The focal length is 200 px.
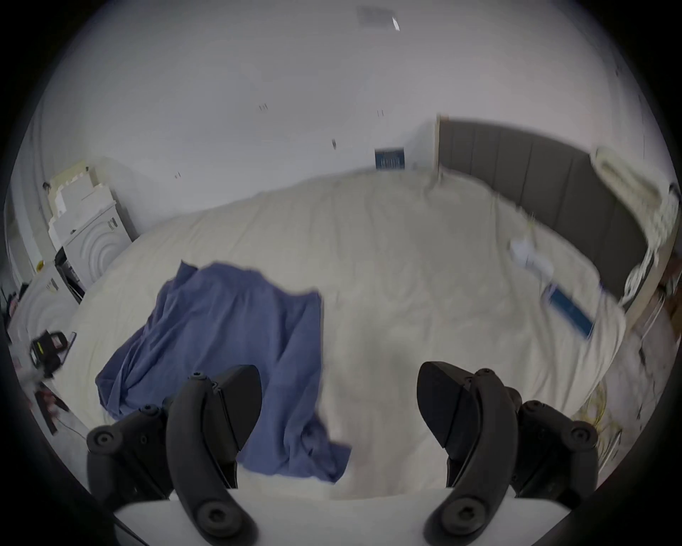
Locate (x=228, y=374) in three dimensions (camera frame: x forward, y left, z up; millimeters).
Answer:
(70, 48, -42)

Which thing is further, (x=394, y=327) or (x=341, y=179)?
(x=341, y=179)

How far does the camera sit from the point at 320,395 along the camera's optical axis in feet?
0.735

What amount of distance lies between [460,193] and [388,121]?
61.2cm

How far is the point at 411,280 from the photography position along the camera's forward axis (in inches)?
13.82

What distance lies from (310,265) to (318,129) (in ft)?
2.855

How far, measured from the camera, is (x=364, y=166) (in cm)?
102.8

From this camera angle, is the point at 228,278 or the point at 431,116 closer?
the point at 228,278

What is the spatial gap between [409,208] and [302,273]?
0.385 metres

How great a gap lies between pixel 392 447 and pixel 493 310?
0.864ft

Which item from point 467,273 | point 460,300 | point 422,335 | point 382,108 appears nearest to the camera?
point 422,335

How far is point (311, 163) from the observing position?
987 millimetres

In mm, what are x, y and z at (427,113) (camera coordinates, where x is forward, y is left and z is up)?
(835, -486, 904)

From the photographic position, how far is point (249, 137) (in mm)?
843

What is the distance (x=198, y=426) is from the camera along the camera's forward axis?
0.121 feet

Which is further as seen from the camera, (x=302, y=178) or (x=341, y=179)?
(x=302, y=178)

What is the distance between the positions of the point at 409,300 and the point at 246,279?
319mm

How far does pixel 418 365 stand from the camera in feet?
0.783

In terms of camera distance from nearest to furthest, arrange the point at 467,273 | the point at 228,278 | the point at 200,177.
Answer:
the point at 467,273 < the point at 228,278 < the point at 200,177

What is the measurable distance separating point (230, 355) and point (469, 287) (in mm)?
422

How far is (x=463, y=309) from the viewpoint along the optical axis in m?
0.290

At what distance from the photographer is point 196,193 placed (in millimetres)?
970

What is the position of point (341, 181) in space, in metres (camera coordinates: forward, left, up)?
(0.884, 0.001, 0.430)
